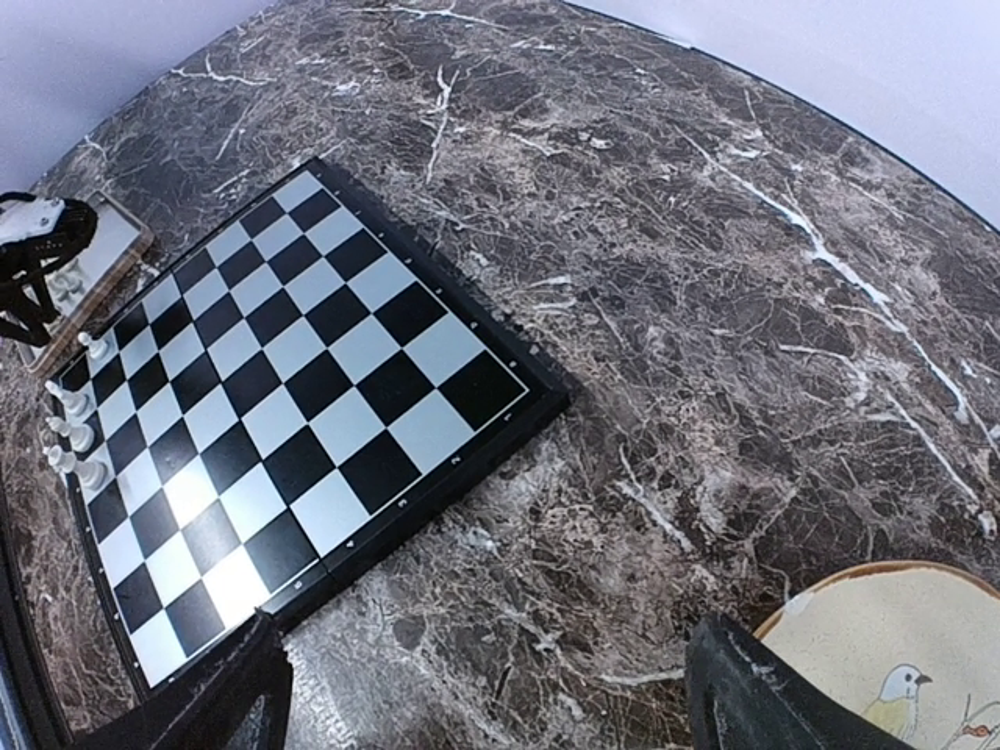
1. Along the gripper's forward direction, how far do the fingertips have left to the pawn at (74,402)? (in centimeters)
About 19.9 cm along the axis.
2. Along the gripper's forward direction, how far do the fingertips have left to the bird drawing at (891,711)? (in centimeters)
About 1.6 cm along the axis.
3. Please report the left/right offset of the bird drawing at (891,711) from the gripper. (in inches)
7.1 in right, approximately.
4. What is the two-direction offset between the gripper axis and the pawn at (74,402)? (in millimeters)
Go 289 mm left and 58 mm down.
